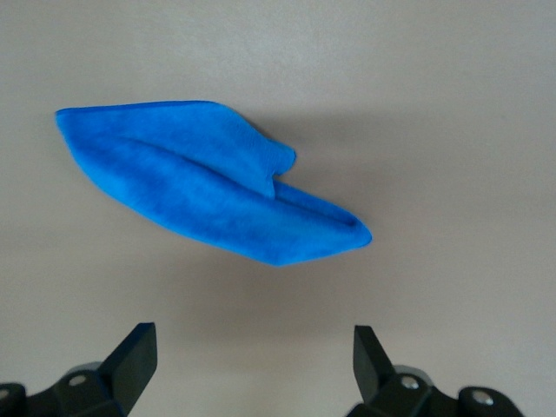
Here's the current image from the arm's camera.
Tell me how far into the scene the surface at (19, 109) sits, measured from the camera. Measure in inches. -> It's roughly 13.3 in from the lens.
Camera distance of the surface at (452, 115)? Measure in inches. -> The camera is 13.7 in from the surface at (452, 115).
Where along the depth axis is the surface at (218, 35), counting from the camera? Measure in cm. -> It's about 31.8 cm away.
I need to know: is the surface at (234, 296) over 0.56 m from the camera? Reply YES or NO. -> NO.
